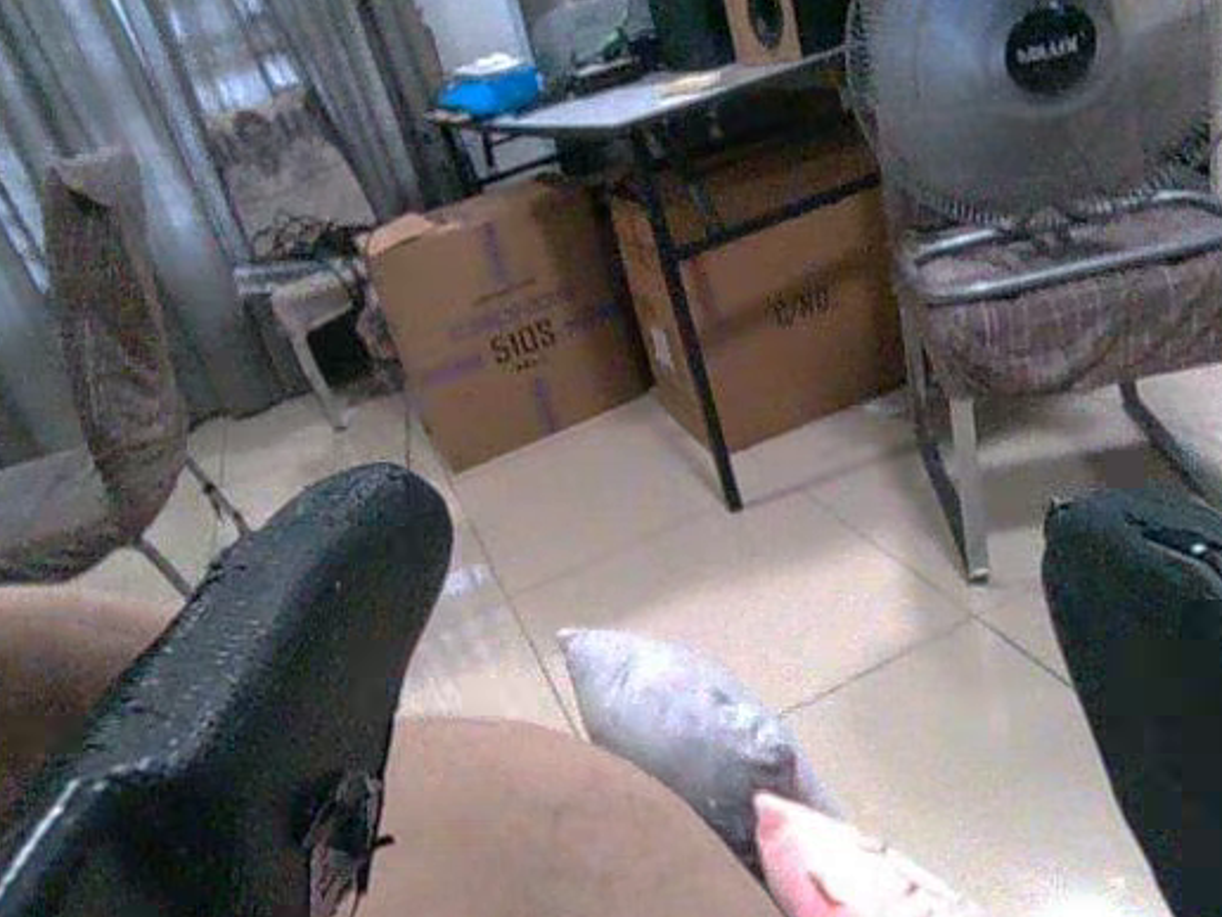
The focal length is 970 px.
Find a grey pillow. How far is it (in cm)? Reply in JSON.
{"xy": [659, 704], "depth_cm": 77.1}
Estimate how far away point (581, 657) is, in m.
0.84
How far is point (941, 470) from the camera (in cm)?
156.7
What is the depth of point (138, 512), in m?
1.36
